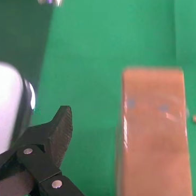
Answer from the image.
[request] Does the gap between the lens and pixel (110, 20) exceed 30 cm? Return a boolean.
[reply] True
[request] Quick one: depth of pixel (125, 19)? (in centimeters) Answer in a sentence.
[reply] Seen from the camera, pixel (125, 19) lies at a depth of 51.9 cm.
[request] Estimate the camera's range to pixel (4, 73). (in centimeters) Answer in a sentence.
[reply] Along the camera's viewing axis, pixel (4, 73) is 50.8 cm out.
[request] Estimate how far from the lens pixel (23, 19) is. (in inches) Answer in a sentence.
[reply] The depth of pixel (23, 19) is 22.0 in.
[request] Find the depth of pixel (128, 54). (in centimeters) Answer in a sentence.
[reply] The camera sees pixel (128, 54) at a depth of 48.8 cm.
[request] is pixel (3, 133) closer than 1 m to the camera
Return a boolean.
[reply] True
